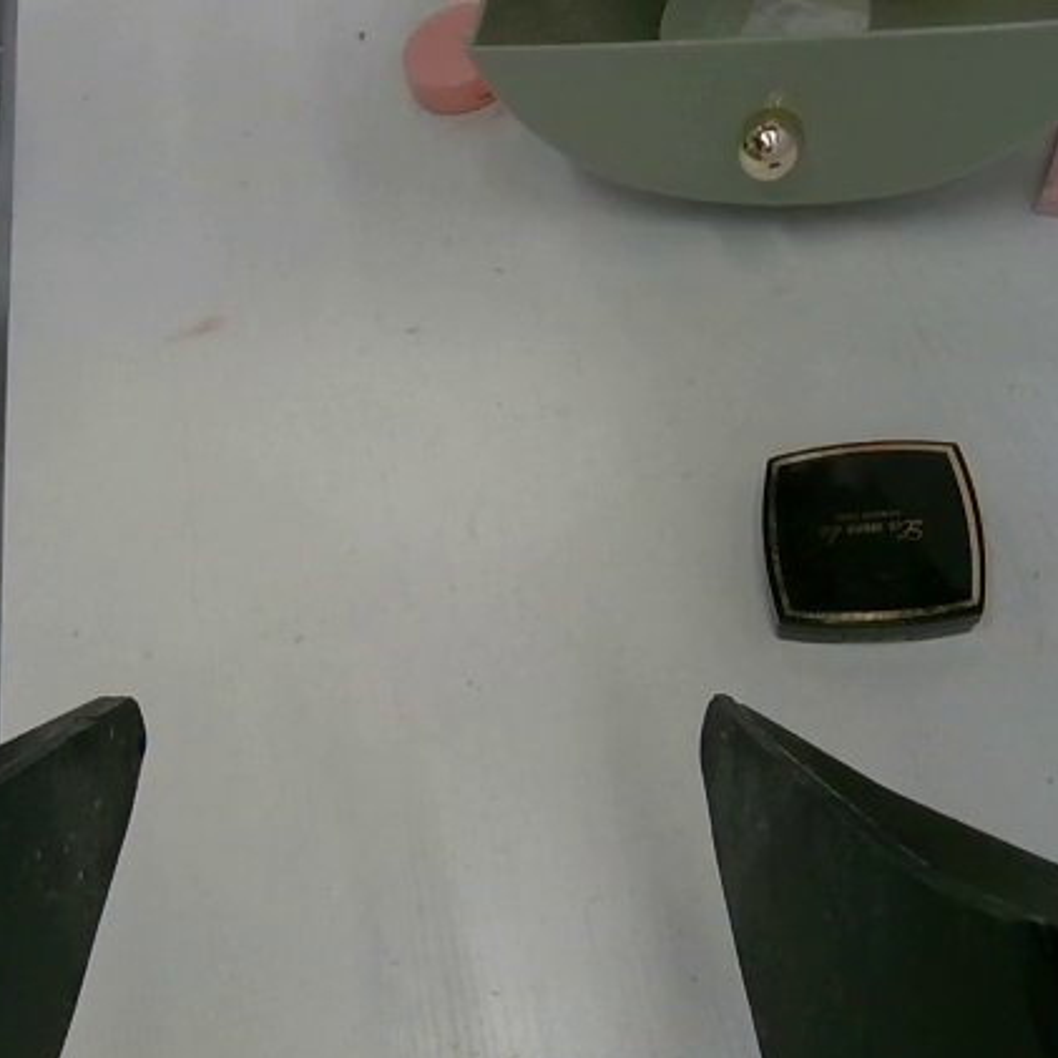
How far into the scene is the compact, counting from the camera?
~31.8 centimetres.
I need the width of the compact.
~6.6 centimetres.
Calculate the distance from the compact @ (873, 539) to the table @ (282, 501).
~22.8 centimetres.
